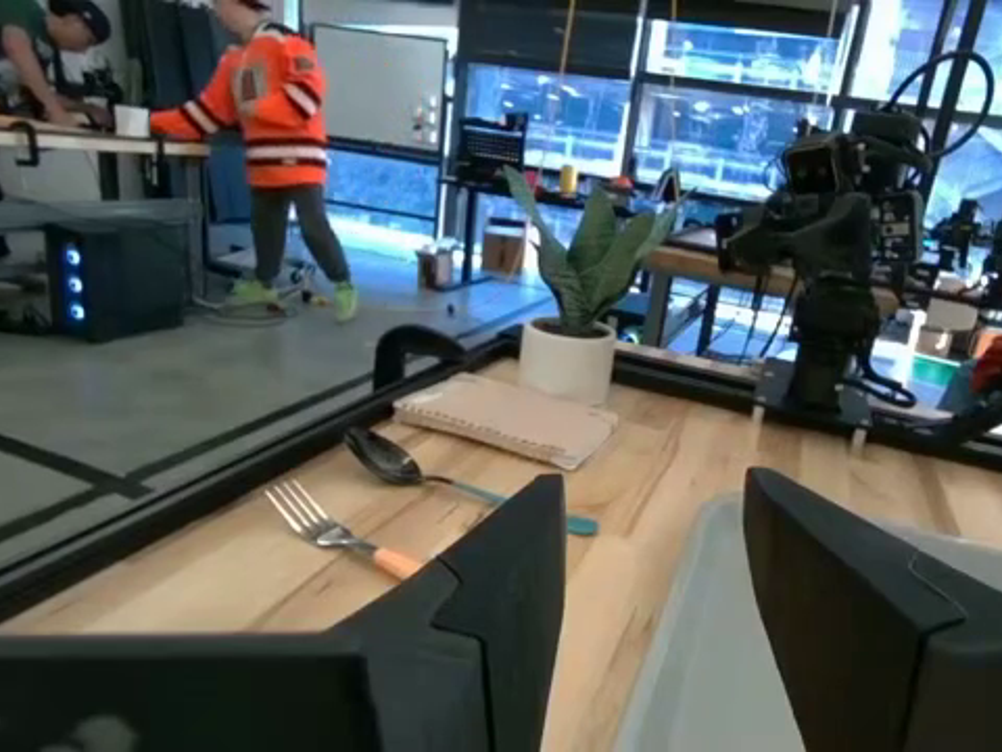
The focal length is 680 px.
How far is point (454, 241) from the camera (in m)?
5.049
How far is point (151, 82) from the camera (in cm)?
332.9
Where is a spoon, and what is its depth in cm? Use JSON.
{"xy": [378, 452], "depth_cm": 49.5}
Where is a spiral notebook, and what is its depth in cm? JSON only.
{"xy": [497, 414], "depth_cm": 60.4}
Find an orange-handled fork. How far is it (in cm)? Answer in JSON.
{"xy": [314, 523], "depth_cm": 41.1}
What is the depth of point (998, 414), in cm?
66.5
